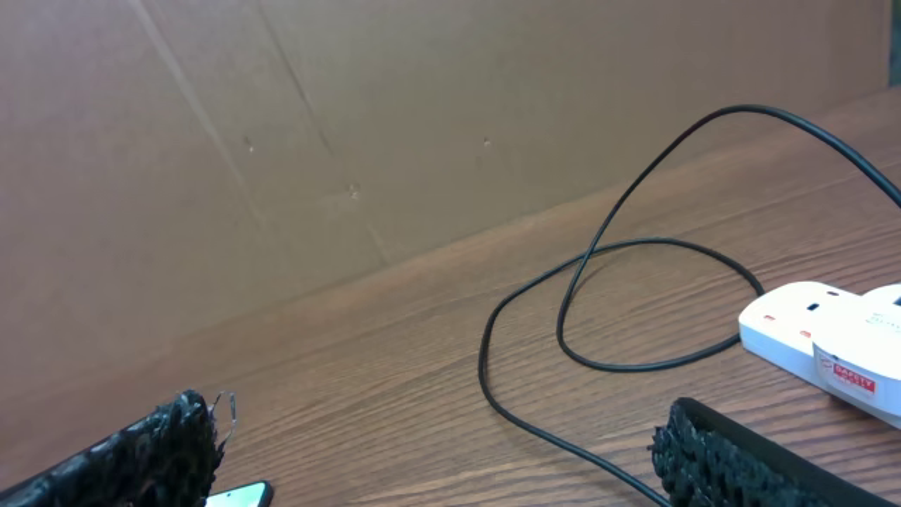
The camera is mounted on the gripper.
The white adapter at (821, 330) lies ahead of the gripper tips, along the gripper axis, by 132 mm.
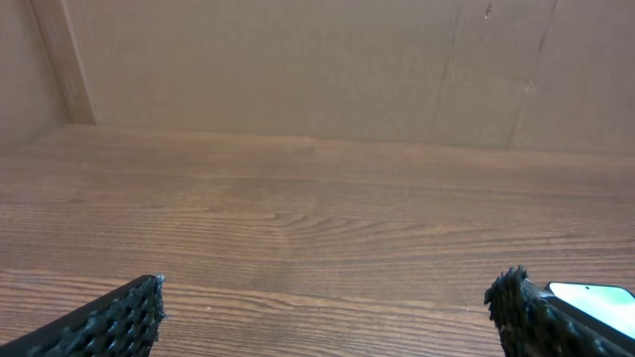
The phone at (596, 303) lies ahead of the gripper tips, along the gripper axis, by 141 mm.
